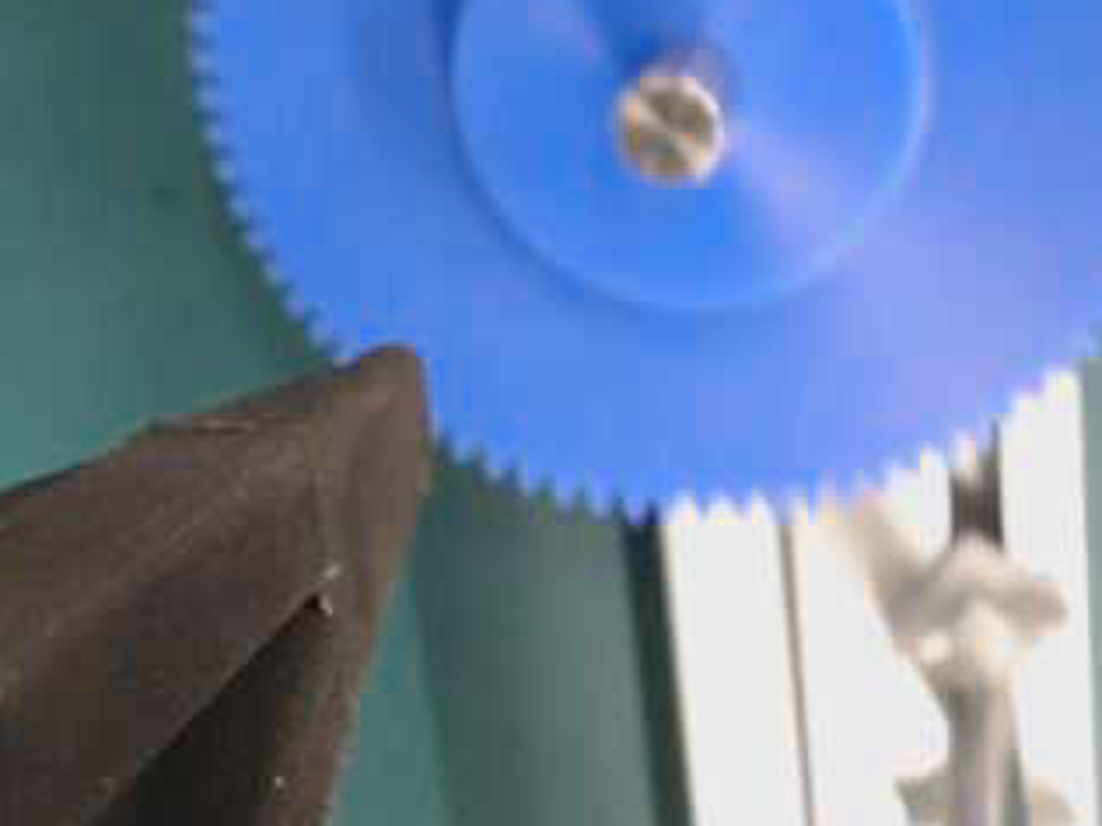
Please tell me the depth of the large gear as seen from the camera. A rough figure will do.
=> 25 cm
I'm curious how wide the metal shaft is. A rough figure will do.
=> 1 cm
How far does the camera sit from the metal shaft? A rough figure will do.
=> 24 cm
